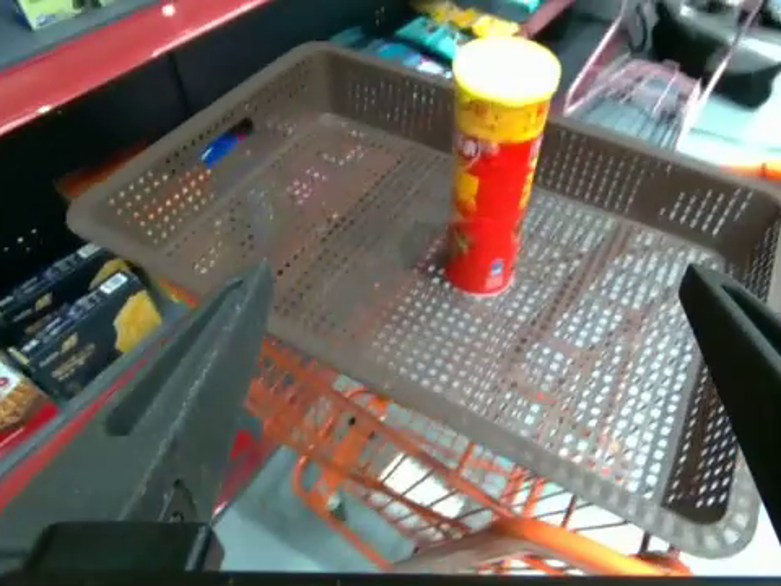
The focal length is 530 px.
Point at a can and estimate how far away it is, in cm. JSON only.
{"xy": [505, 67], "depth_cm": 34.0}
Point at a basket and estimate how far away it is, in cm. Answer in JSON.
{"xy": [555, 368], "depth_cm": 44.2}
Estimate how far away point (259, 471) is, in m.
1.063
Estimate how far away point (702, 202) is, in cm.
51.4
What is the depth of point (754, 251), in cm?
48.1
